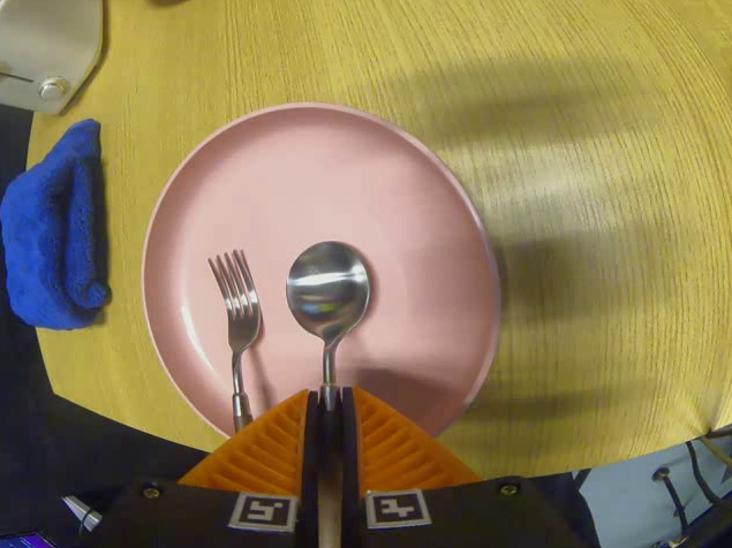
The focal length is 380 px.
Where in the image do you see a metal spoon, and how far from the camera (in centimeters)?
(327, 292), 17.4 centimeters

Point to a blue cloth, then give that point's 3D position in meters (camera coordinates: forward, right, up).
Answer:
[52, 227], at (0.212, -0.237, 0.036)

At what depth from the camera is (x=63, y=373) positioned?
325 millimetres

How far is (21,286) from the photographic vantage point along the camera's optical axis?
232mm

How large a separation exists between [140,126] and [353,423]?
0.929ft

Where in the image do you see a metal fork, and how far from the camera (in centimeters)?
[239,313], 19.9 centimeters

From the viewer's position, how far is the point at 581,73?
5.49 inches

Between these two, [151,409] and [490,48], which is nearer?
[490,48]

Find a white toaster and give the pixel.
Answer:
(34, 45)

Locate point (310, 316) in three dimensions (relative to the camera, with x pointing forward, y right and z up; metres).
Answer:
(0.175, -0.026, -0.023)

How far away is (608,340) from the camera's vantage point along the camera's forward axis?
0.153 meters

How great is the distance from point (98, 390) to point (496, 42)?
1.502ft

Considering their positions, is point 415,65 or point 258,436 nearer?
point 258,436

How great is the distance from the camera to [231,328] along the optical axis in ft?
0.650

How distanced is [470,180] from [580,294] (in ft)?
0.264

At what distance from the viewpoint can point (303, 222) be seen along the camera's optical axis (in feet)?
0.610

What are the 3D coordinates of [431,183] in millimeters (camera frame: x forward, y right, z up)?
(157, 29, 44)

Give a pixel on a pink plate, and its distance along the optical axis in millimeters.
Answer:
[393, 197], 168 millimeters

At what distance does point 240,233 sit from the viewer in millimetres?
198

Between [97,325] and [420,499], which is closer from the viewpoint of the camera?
[420,499]

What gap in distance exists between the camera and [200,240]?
0.206 metres

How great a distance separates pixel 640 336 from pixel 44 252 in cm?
38.8
